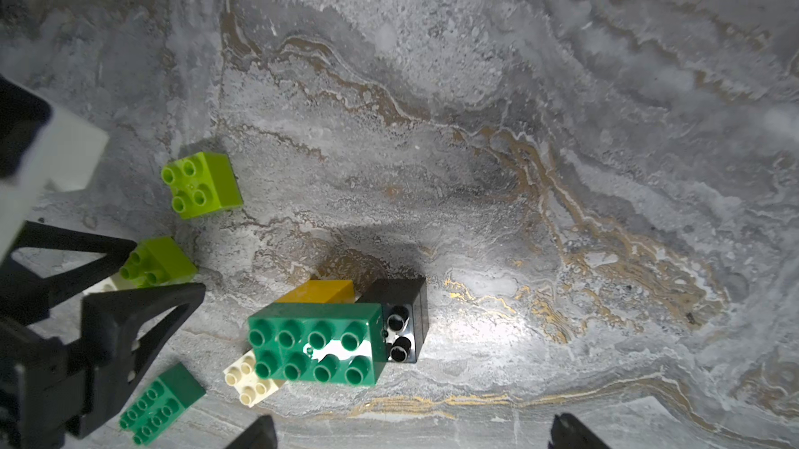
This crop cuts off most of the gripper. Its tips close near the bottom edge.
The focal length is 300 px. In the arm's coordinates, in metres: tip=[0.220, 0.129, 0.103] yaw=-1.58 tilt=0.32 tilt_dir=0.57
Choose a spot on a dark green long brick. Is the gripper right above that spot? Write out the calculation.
Dark green long brick: pixel (318, 344)
Spot straight below the gripper: (447, 316)
Error right in the picture ≈ -0.053 m
Error up in the picture ≈ 0.007 m (measured parallel to the ground, though from here the point appears below the landing spot)
Picture right, in the arm's axes = (cos(yaw), sin(yaw)) = (cos(-1.58), sin(-1.58)) = (-0.009, -1.000)
Picture up, in the arm's axes = (-sin(yaw), cos(yaw)) = (1.000, -0.009)
Move = error right × picture right + error up × picture up = -0.053 × (-0.009, -1.000) + 0.007 × (1.000, -0.009) = (0.007, 0.053) m
New position = tip + move = (0.220, 0.129) + (0.007, 0.053) = (0.227, 0.182) m
Distance to move = √(0.007² + 0.053²) = 0.053 m
Lined up (within 0.02 m)? 0.053 ≥ 0.02, so no
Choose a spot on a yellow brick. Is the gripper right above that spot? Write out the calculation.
Yellow brick: pixel (323, 291)
Spot straight below the gripper: (447, 316)
Error right in the picture ≈ -0.070 m
Error up in the picture ≈ 0.017 m
Picture right, in the arm's axes = (cos(yaw), sin(yaw)) = (cos(-1.58), sin(-1.58)) = (-0.009, -1.000)
Picture up, in the arm's axes = (-sin(yaw), cos(yaw)) = (1.000, -0.009)
Move = error right × picture right + error up × picture up = -0.070 × (-0.009, -1.000) + 0.017 × (1.000, -0.009) = (0.018, 0.070) m
New position = tip + move = (0.220, 0.129) + (0.018, 0.070) = (0.238, 0.199) m
Distance to move = √(0.018² + 0.070²) = 0.072 m
Lined up (within 0.02 m)? 0.072 ≥ 0.02, so no
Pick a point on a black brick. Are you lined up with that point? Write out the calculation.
Black brick: pixel (405, 301)
Spot straight below the gripper: (447, 316)
Error right in the picture ≈ -0.018 m
Error up in the picture ≈ 0.020 m
Picture right, in the arm's axes = (cos(yaw), sin(yaw)) = (cos(-1.58), sin(-1.58)) = (-0.009, -1.000)
Picture up, in the arm's axes = (-sin(yaw), cos(yaw)) = (1.000, -0.009)
Move = error right × picture right + error up × picture up = -0.018 × (-0.009, -1.000) + 0.020 × (1.000, -0.009) = (0.020, 0.018) m
New position = tip + move = (0.220, 0.129) + (0.020, 0.018) = (0.240, 0.147) m
Distance to move = √(0.020² + 0.018²) = 0.027 m
Lined up (within 0.02 m)? 0.027 ≥ 0.02, so no
